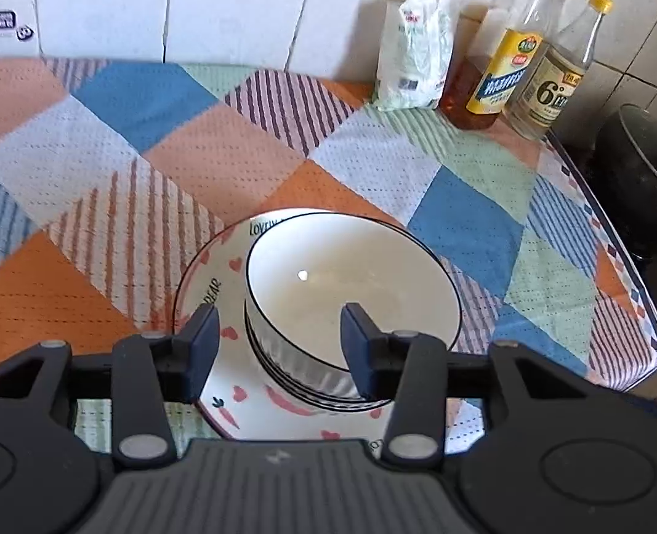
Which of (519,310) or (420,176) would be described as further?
(420,176)

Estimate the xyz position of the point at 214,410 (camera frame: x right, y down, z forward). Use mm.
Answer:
(-66, 87, 260)

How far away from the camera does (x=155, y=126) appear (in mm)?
423

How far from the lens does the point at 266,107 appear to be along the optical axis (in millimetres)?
486

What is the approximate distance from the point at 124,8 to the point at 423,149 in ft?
1.25

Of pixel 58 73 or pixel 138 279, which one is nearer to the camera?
pixel 138 279

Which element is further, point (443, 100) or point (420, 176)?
point (443, 100)

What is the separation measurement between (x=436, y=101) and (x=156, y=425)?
58.0 centimetres

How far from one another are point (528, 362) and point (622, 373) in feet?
1.54

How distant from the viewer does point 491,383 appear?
91mm

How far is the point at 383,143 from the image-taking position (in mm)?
512

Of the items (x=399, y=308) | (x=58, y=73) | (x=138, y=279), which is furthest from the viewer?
(x=58, y=73)

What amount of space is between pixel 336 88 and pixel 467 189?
8.03 inches

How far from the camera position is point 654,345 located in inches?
18.96

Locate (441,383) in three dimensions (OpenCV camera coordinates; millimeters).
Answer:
(22, 22, 84)

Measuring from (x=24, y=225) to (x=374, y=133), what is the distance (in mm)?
386

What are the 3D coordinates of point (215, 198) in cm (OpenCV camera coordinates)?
(-10.1, -6.1, 40.1)

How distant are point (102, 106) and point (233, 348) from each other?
30.0 cm

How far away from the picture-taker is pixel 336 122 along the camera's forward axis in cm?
50.7

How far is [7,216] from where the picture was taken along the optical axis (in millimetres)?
322

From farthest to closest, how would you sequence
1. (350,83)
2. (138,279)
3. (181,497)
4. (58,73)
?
(350,83) > (58,73) > (138,279) > (181,497)

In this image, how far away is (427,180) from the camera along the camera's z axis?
500mm

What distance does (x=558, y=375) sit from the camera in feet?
0.28
